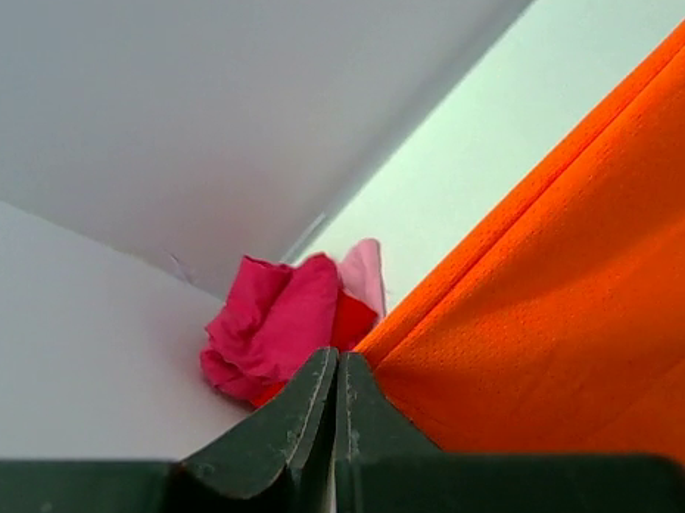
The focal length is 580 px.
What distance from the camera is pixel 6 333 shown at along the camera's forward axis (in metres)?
0.530

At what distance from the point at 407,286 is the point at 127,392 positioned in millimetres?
381

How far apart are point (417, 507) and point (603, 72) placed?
2.645 ft

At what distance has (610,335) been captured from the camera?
6.00 inches

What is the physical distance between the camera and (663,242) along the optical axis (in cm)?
14.8

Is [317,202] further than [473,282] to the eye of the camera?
Yes

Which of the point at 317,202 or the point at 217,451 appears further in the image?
the point at 317,202

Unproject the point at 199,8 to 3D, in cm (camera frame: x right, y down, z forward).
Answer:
(-16.2, -28.2, 67.8)

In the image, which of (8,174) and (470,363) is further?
(8,174)

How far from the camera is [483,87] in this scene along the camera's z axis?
33.31 inches

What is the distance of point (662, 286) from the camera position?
151mm

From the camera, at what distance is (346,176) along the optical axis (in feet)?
3.011

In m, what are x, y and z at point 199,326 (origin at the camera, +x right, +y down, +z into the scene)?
(-0.201, 0.099, 0.813)

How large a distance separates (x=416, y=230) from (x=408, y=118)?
0.192m

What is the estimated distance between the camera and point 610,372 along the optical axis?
0.513 ft

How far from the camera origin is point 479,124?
823mm

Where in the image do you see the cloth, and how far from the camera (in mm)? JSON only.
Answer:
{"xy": [632, 302], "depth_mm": 151}

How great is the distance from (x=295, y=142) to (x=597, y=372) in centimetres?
72.6
